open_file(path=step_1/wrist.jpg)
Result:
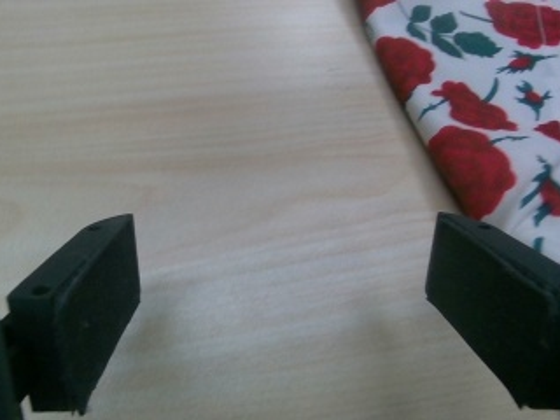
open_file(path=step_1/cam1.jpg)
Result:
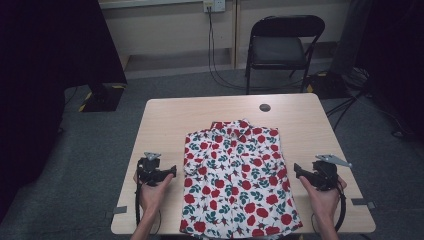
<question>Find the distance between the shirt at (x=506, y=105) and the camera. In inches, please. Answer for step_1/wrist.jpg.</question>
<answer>6.3 inches or so.</answer>
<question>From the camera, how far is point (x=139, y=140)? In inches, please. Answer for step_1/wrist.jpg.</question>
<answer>It's 5.4 inches away.</answer>
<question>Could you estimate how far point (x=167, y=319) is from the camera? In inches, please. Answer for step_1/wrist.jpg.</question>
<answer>About 4.3 inches.</answer>
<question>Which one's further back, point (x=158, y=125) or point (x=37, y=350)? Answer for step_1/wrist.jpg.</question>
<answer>Point (x=158, y=125) is deeper.</answer>
